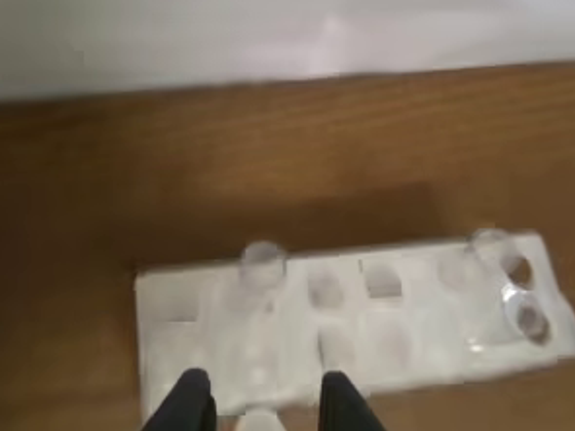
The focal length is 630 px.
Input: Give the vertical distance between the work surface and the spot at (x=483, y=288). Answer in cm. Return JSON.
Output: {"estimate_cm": 9.1}
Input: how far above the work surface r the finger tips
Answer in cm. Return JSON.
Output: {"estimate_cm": 23.3}
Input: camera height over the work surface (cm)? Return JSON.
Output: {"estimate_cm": 33.6}
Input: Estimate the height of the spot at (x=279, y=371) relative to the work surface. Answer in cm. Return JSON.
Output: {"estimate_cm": 8.7}
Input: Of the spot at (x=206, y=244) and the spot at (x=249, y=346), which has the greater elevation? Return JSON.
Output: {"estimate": "spot at (x=249, y=346)"}
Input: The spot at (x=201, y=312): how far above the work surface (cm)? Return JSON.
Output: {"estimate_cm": 9.1}
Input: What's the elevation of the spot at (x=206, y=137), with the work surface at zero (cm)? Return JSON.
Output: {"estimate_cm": 0.0}
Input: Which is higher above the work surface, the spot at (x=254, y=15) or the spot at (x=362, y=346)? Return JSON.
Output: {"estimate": "spot at (x=362, y=346)"}
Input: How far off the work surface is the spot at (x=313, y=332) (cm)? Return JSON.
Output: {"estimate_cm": 8.9}
